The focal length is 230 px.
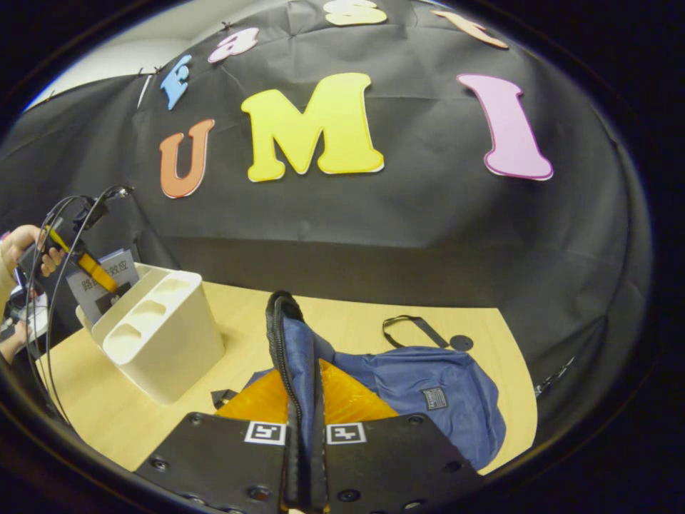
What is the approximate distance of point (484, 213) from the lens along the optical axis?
0.39 metres

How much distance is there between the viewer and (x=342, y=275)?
21.50 inches

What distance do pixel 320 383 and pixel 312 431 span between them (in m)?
0.04

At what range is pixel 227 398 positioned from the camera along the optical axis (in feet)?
0.85

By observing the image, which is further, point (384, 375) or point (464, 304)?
point (464, 304)

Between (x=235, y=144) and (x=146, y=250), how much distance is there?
0.71 meters

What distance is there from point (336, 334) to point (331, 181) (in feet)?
1.23

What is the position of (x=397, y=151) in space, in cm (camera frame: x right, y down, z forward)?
(12.1, -24.4, 41.4)

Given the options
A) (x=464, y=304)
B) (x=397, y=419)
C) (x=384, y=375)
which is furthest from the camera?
(x=464, y=304)

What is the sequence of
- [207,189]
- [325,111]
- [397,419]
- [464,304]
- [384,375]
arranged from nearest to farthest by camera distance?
1. [397,419]
2. [384,375]
3. [325,111]
4. [464,304]
5. [207,189]

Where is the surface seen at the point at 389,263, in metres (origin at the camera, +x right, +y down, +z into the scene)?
(0.105, 0.015, 0.500)

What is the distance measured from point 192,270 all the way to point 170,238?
0.17 m

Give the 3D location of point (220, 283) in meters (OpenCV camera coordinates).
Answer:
(-0.407, 0.101, 0.680)

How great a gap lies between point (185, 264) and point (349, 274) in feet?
2.00

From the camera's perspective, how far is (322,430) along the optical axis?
2.52 inches

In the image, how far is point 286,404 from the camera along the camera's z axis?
0.08m

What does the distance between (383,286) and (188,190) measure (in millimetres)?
684

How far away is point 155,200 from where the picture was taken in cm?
64.0

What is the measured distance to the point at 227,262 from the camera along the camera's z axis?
0.63 meters

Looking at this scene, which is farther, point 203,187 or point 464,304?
point 203,187

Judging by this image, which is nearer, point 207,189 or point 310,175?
point 310,175

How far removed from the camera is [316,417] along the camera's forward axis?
7.6cm

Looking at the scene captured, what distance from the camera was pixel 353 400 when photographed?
0.290 feet
